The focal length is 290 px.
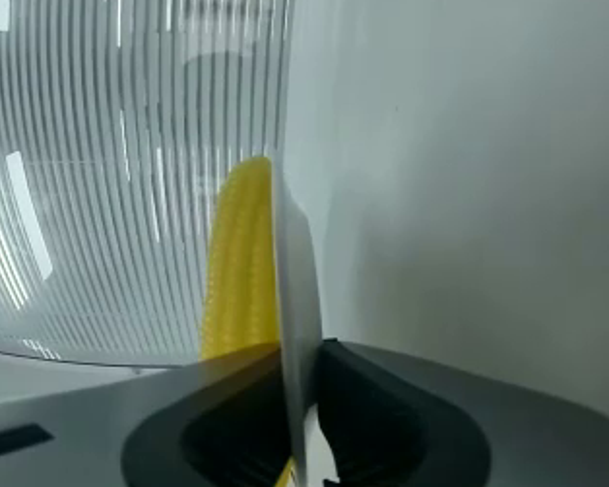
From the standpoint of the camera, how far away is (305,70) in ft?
1.02

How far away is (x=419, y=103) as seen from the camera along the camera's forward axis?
11.3 cm

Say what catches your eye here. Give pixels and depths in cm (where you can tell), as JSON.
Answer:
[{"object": "plate", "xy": [289, 290]}, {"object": "corn", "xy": [239, 262], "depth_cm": 11.9}]

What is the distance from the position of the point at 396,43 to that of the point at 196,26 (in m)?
0.41

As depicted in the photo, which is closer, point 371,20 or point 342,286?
point 371,20

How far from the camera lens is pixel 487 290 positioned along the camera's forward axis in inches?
3.41

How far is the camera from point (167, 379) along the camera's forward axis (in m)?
0.07

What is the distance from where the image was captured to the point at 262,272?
117 mm

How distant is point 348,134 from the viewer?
0.20m

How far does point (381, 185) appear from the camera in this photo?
0.16 meters

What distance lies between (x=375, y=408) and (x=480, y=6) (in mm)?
133

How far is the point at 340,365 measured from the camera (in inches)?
3.82

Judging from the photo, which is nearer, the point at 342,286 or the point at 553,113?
the point at 553,113

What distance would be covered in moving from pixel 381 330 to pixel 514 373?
0.10m

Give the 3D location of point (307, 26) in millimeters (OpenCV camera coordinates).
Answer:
(3, -258, 292)

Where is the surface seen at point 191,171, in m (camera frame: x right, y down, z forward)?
(-0.205, -0.126, 0.497)

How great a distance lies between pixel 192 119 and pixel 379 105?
400mm

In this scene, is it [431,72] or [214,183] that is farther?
[214,183]
